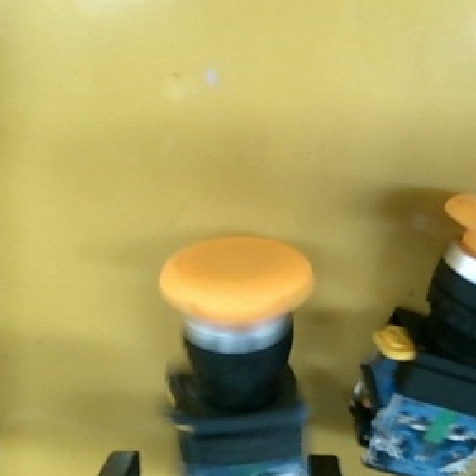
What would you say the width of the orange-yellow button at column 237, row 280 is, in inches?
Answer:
Probably around 1.6 inches.
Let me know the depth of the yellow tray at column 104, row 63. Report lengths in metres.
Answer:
0.170 metres.
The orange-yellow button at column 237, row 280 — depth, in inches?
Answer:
About 6.7 inches.
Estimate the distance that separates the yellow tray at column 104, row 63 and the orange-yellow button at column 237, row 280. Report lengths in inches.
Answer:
About 2.7 inches apart.
